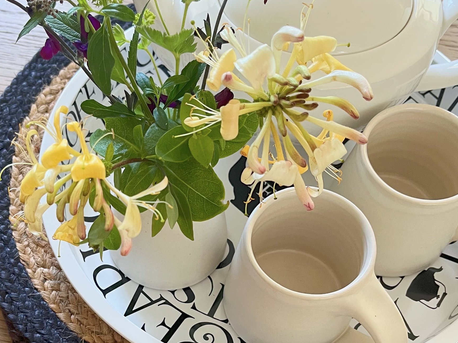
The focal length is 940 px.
I need the width of the white ceramic vase at (174, 254). I need it in cm.
6.8 cm
